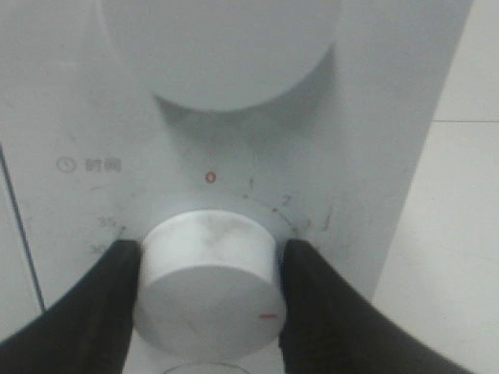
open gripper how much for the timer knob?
From the image, the width of the timer knob is estimated at 3.2 cm.

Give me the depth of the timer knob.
The distance from the camera to the timer knob comes out to 10.8 cm.

